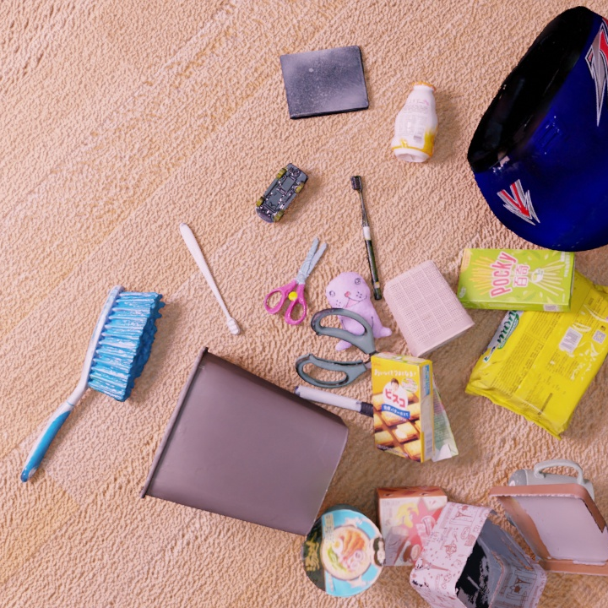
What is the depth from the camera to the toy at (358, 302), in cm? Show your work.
Edge pixels: (354, 271), (375, 337)
Real span across the line of sight ≈ 9.8 cm
Span in pixels = √((375 - 354)² + (337 - 271)²) = 69 px
Focal length ≈ 770 px
Distance = focal length × real span / span in pixels = 770 × 9.8 / 69 = 109.4 cm
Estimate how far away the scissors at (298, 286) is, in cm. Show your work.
Edge pixels: (326, 245), (268, 313)
Real span across the line of sight ≈ 12.9 cm
Span in pixels = √((326 - 268)² + (313 - 245)²) = 89 px
Distance = focal length × real span / span in pixels = 770 × 12.9 / 89 = 111.6 cm
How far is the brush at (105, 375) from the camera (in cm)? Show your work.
Edge pixels: (119, 285), (22, 481)
Real span across the line of sight ≈ 30.7 cm
Span in pixels = √((119 - 22)² + (481 - 285)²) = 219 px
Distance = focal length × real span / span in pixels = 770 × 30.7 / 219 = 107.9 cm
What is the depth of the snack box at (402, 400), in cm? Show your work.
Edge pixels: (400, 355), (404, 457)
Real span across the line of sight ≈ 14.1 cm
Span in pixels = √((404 - 400)² + (457 - 355)²) = 102 px
Distance = focal length × real span / span in pixels = 770 × 14.1 / 102 = 106.4 cm
